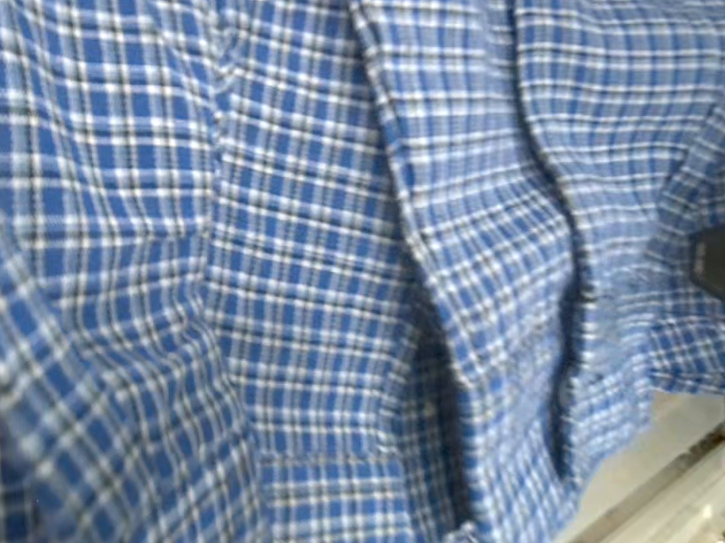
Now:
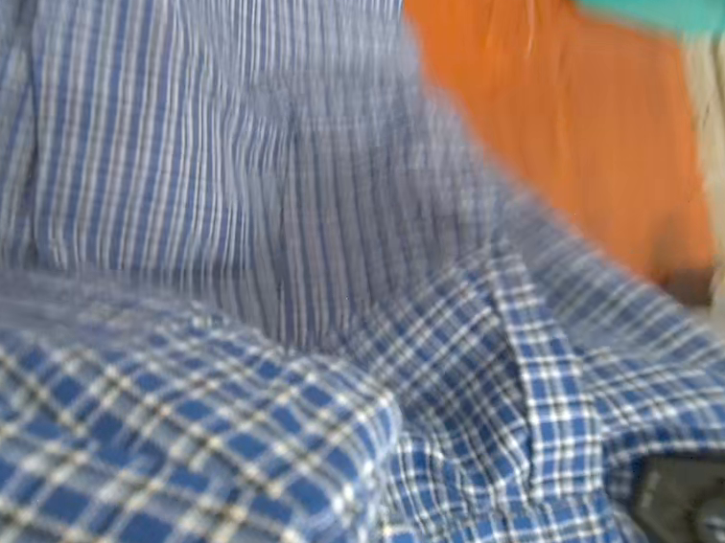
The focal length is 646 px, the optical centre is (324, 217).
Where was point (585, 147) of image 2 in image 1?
out of view
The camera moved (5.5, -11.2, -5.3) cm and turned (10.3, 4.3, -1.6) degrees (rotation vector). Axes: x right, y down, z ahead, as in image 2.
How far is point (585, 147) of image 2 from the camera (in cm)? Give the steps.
Match in image 1: out of view, so can't triangulate
Depth ≈ 43.8 cm
